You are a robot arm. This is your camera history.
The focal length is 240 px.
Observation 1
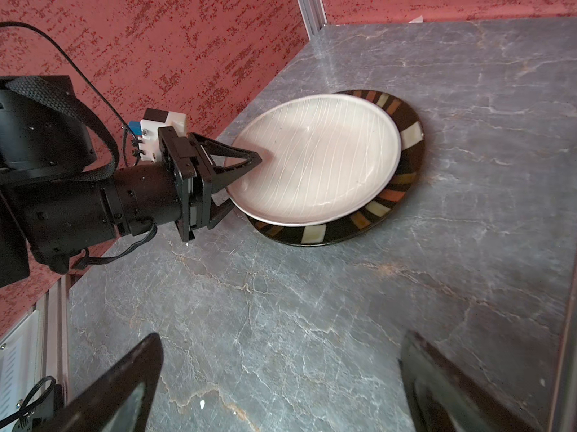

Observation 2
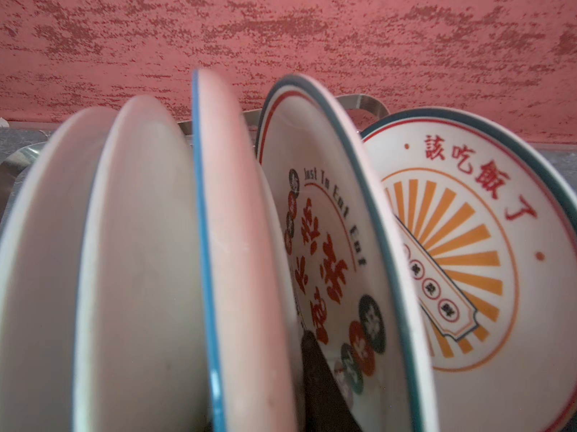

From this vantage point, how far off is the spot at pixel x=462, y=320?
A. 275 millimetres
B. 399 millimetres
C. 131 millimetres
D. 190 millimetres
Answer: C
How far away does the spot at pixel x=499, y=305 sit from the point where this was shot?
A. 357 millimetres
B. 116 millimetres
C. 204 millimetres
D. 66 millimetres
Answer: B
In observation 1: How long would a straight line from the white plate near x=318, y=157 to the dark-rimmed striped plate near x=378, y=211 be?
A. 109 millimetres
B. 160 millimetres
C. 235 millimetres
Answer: A
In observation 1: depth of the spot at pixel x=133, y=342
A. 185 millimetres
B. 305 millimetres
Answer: B
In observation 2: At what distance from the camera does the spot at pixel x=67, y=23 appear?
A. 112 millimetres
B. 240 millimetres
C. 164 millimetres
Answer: B
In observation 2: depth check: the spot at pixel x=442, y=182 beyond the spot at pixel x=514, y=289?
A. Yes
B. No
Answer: A
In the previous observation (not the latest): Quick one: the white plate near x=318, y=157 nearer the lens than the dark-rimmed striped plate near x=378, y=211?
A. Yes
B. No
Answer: B
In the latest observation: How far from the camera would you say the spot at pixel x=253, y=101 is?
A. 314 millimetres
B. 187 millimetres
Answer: A
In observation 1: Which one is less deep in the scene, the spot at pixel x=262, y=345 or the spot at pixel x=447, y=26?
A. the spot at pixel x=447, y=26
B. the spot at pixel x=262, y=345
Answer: B
